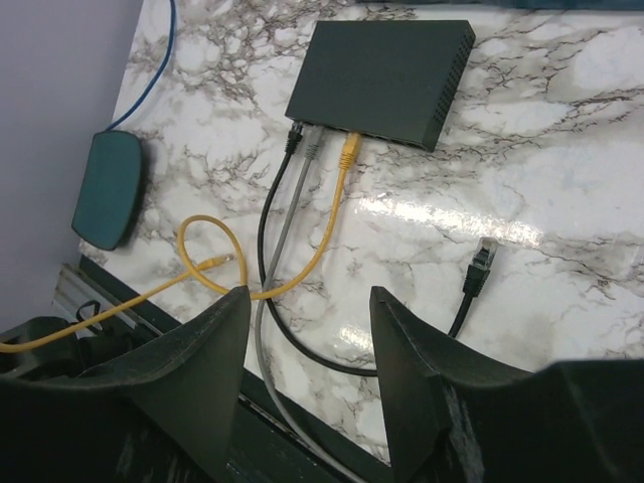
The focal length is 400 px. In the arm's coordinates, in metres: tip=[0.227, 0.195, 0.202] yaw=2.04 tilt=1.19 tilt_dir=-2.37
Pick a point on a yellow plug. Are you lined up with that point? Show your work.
Yellow plug: at (354, 140)
Spot straight below the gripper: (459, 311)
Error right in the picture ≈ -0.077 m
Error up in the picture ≈ 0.155 m
Picture right, in the arm's axes = (cos(yaw), sin(yaw)) = (cos(2.04), sin(2.04)) = (-0.452, 0.892)
Picture up, in the arm's axes = (-sin(yaw), cos(yaw)) = (-0.892, -0.452)
Move = error right × picture right + error up × picture up = -0.077 × (-0.452, 0.892) + 0.155 × (-0.892, -0.452) = (-0.103, -0.139) m
Target = tip + move = (0.227, 0.195) + (-0.103, -0.139) = (0.124, 0.056) m
Distance to move = √((-0.103)² + (-0.139)²) = 0.173 m
Lined up (within 0.02 m)? 0.173 ≥ 0.02, so no
